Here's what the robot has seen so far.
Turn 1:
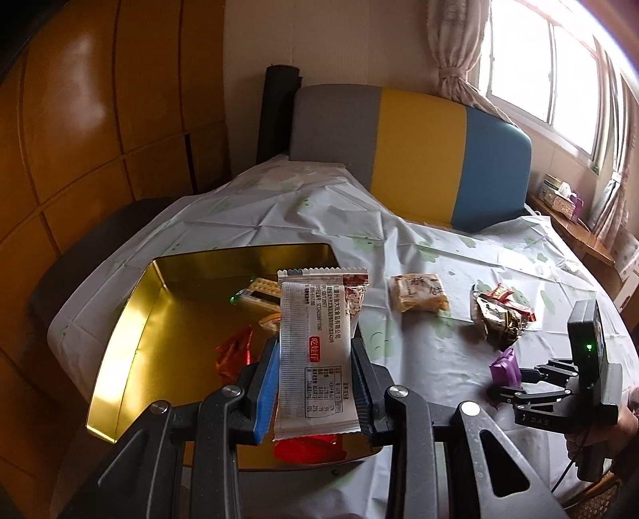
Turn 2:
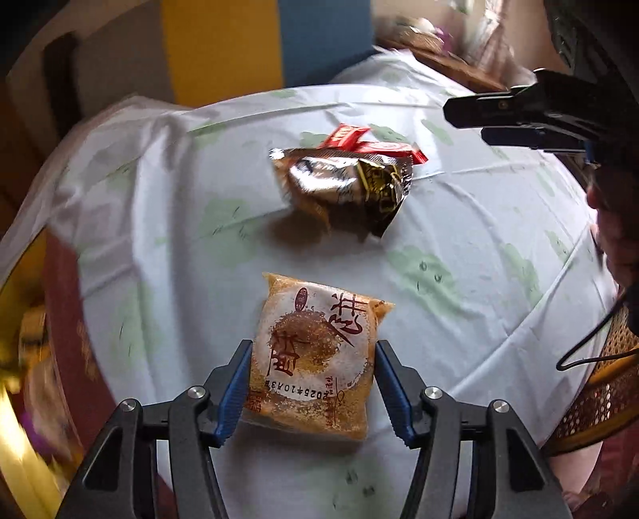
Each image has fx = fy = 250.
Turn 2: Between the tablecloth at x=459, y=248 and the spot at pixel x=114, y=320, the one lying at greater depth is the tablecloth at x=459, y=248.
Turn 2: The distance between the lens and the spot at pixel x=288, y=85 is 67.0cm.
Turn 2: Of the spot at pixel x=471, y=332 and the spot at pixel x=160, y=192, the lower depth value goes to the spot at pixel x=471, y=332.
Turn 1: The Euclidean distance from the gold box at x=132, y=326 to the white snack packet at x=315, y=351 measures 27.1cm.
